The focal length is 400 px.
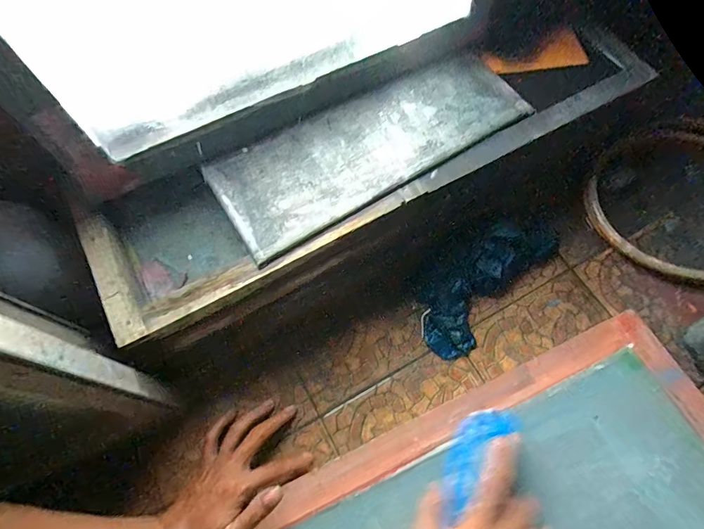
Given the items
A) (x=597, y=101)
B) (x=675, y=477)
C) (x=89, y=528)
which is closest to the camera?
(x=89, y=528)

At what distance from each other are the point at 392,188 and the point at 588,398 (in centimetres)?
33.3

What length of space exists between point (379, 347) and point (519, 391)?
173 millimetres

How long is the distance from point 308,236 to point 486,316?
0.27 metres

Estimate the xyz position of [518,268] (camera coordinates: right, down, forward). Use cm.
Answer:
(23.0, 0.5, 55.2)

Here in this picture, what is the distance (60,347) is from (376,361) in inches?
13.04

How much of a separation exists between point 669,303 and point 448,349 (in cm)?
31.8

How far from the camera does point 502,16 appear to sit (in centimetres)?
50.6

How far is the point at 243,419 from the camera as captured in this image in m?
0.46

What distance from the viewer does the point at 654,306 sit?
541 mm

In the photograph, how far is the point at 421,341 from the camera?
51.2 centimetres

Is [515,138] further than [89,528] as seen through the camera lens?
Yes

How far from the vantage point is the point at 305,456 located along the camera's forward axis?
17.86 inches

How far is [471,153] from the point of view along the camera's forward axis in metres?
0.47

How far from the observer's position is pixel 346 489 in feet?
1.40

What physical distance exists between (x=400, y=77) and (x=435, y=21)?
8.5 centimetres

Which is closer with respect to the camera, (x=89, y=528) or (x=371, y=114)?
(x=89, y=528)

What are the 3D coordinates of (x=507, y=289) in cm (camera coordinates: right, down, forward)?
(21.2, 3.4, 54.3)

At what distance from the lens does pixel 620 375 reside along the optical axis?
47.2 cm

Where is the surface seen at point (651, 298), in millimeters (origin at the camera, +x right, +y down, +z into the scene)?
(411, 47, 545)

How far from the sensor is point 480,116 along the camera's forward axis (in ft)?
1.62

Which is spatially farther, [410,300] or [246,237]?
[410,300]

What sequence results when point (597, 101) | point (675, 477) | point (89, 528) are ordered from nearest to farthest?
point (89, 528) < point (675, 477) < point (597, 101)
